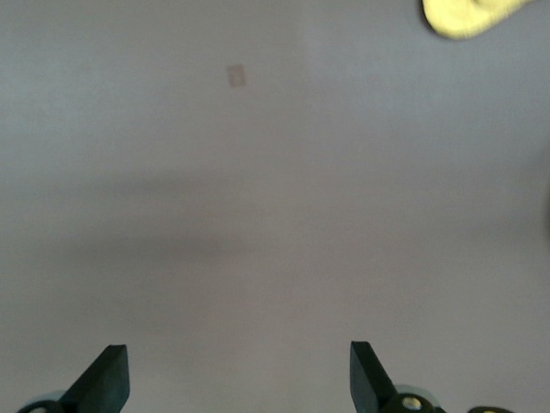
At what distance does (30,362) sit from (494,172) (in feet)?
2.769

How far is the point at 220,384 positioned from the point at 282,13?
0.611 metres

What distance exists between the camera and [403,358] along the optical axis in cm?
63.8

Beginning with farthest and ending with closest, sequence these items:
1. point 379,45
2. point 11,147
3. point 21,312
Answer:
point 21,312
point 11,147
point 379,45

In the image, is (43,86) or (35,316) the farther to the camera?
(35,316)

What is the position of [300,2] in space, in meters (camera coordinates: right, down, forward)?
(0.034, -0.278, 0.509)

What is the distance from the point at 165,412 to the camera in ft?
2.230

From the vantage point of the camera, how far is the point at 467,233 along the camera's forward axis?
0.582 m

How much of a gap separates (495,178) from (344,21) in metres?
0.317

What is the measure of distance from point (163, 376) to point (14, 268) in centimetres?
31.6

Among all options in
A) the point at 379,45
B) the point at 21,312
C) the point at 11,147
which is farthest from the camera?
the point at 21,312

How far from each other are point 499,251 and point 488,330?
13.7 centimetres

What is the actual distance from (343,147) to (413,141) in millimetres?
101

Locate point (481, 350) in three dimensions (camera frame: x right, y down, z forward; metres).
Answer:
(0.347, 0.242, 0.631)

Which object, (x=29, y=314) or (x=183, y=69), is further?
(x=29, y=314)

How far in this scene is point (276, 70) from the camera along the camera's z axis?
0.531 m

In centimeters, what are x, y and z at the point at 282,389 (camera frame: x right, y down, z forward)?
(1.4, 32.4, 66.0)

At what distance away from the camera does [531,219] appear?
22.61 inches

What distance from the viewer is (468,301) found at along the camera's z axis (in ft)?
2.001

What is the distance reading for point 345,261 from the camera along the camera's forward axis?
23.54 inches

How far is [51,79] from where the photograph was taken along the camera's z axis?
541mm

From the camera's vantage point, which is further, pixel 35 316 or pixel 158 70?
pixel 35 316

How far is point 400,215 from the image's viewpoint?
57.8 cm
